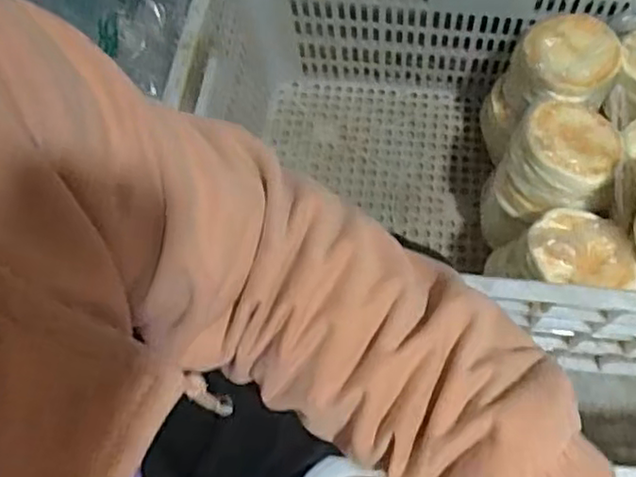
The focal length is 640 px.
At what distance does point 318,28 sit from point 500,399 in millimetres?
681

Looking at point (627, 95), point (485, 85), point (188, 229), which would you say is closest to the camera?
point (188, 229)

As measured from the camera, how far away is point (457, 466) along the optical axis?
0.958ft

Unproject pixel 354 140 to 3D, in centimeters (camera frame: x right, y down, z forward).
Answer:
(5.6, -14.5, 93.1)

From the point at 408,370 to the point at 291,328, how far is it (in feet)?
0.199

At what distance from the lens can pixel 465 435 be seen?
288mm

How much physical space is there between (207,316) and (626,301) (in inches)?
13.89

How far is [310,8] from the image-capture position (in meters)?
0.833

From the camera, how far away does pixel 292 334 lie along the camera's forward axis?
1.074 feet

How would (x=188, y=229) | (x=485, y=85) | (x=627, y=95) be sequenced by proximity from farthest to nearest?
(x=485, y=85) → (x=627, y=95) → (x=188, y=229)

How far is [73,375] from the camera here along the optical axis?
0.162 meters

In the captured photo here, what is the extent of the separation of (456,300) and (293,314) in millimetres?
81

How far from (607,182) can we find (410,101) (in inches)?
14.29

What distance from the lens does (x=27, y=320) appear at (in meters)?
0.161

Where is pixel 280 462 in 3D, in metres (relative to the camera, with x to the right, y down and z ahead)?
(-0.022, 0.155, 0.484)

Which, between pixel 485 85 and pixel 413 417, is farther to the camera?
pixel 485 85

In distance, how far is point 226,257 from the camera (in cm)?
30.3

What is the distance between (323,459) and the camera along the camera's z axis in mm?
482

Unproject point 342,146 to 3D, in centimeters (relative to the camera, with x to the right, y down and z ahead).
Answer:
(3.8, -13.6, 93.1)

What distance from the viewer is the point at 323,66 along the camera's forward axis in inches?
36.67

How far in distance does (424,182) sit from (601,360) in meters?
0.325
